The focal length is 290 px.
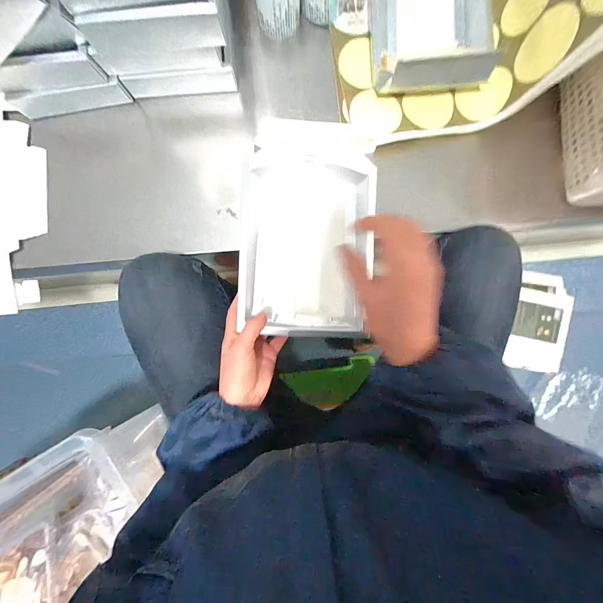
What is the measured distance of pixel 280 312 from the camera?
402 mm

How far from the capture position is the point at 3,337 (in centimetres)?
86.0

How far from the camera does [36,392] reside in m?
0.953

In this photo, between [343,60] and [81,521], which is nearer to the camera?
[343,60]

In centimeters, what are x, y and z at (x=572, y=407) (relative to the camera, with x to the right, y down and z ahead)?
(77.1, 30.1, 83.9)

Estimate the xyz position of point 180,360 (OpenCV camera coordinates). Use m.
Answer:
(-0.155, 0.075, 0.376)

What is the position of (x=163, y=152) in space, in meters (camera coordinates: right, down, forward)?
(-0.261, -0.281, 0.556)

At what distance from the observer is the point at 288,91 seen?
1.749ft

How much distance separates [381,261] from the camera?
0.250m

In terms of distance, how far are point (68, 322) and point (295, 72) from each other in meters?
0.969

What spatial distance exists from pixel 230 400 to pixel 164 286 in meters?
0.172

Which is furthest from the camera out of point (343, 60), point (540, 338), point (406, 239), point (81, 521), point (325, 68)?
point (540, 338)

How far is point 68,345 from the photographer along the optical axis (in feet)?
3.140

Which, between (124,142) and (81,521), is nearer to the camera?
(124,142)

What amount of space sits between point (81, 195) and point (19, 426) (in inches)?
36.18

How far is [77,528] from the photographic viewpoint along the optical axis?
0.608 metres

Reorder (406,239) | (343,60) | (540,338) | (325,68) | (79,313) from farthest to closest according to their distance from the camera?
1. (79,313)
2. (540,338)
3. (325,68)
4. (343,60)
5. (406,239)

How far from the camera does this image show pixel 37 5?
1.045ft

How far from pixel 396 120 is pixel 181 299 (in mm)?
413

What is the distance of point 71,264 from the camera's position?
19.66 inches

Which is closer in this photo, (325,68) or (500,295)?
(500,295)

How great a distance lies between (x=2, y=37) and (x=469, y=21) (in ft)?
1.995

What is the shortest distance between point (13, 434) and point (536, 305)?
5.420 feet
